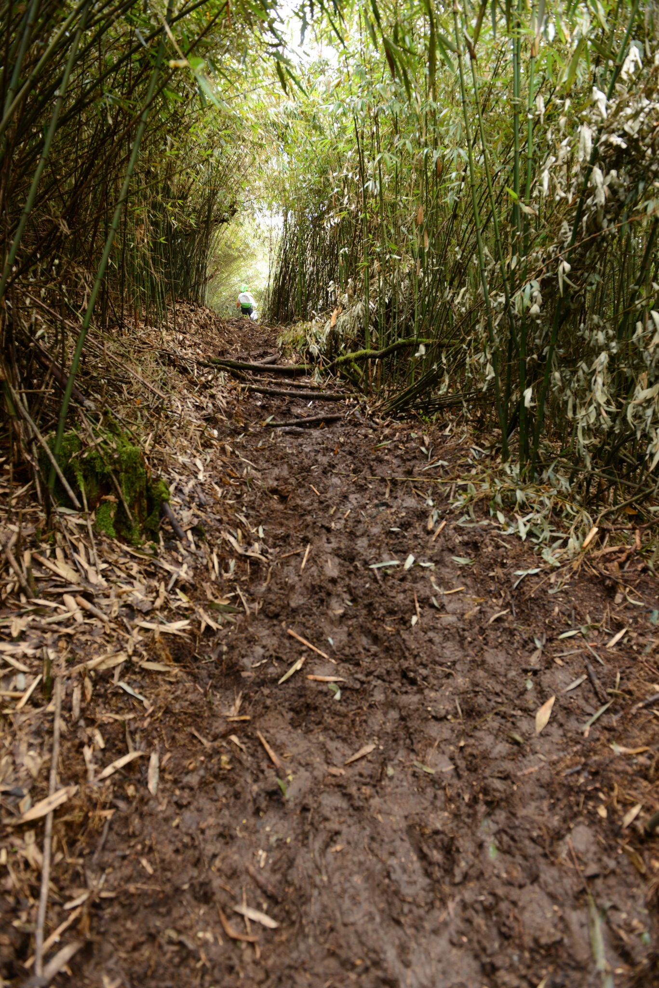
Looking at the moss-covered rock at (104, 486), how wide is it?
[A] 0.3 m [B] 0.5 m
A
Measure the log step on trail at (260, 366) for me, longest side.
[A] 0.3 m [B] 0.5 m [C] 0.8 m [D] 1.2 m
C
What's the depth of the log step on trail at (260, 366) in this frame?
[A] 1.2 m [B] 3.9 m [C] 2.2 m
B
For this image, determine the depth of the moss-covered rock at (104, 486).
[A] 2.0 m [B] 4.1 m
A
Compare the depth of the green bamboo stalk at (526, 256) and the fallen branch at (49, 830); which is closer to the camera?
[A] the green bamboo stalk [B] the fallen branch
B
